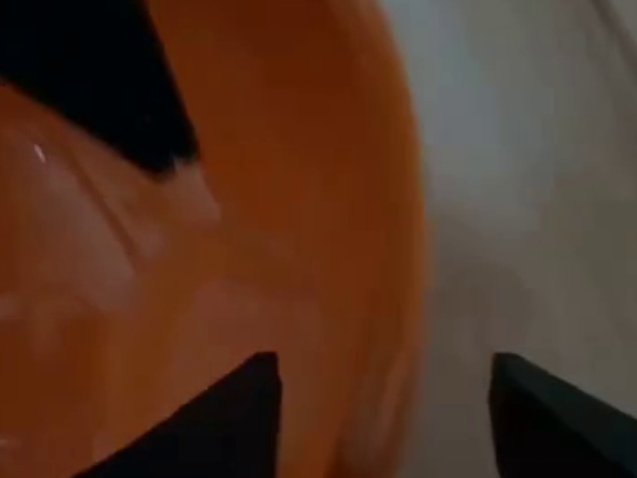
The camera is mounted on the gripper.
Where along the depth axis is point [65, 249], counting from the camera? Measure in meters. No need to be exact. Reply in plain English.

Measured from the camera, point [65, 249] is 0.21 m away.

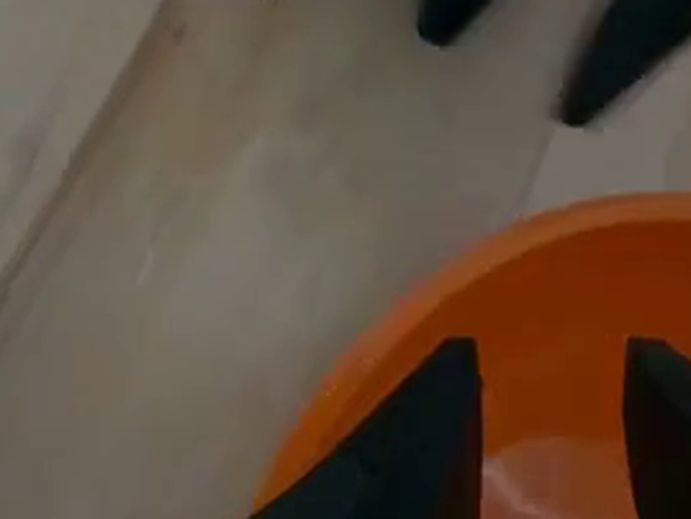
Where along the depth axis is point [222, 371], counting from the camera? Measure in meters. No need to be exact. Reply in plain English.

Measured from the camera, point [222, 371] is 0.27 m away.

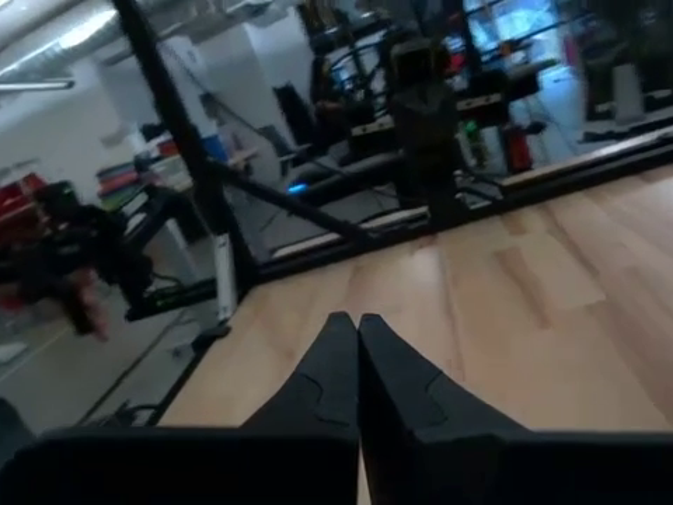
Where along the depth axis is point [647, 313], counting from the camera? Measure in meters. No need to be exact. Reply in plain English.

Measured from the camera, point [647, 313] is 0.39 m away.

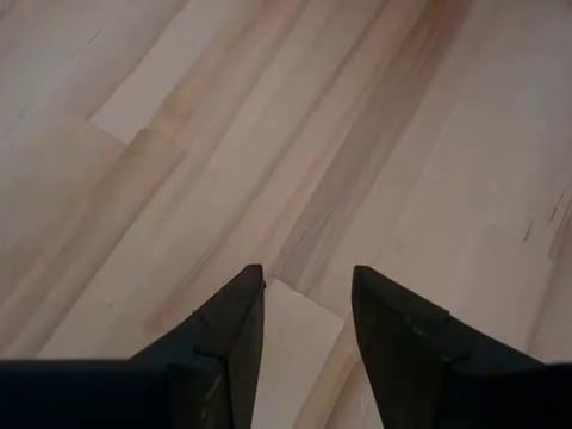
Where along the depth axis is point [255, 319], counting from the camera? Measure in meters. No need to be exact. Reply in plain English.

Measured from the camera, point [255, 319] is 0.08 m away.

